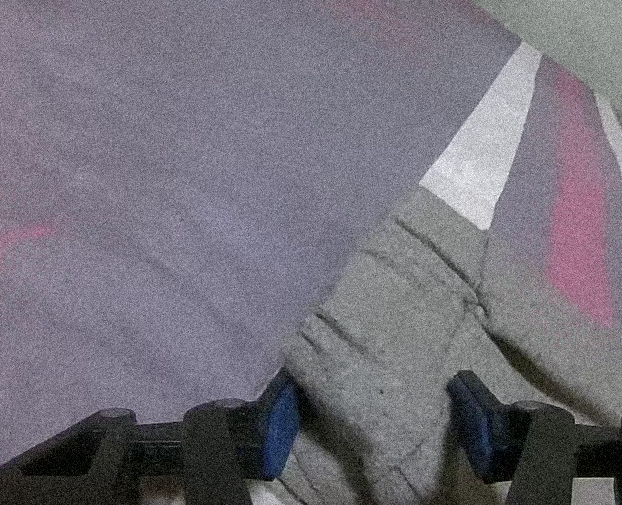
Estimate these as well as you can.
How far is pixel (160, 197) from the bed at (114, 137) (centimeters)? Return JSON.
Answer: {"answer_cm": 4.2}
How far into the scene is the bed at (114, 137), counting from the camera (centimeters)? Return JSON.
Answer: {"answer_cm": 22.0}
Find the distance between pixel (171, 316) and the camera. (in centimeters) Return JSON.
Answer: {"answer_cm": 17.1}
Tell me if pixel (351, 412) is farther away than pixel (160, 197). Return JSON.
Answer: {"answer": false}
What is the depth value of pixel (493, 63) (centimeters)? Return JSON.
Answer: {"answer_cm": 64.8}
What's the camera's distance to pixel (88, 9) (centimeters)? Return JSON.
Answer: {"answer_cm": 29.0}
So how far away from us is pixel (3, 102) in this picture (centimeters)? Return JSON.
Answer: {"answer_cm": 20.4}
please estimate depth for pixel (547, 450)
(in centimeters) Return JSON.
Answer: {"answer_cm": 8.0}
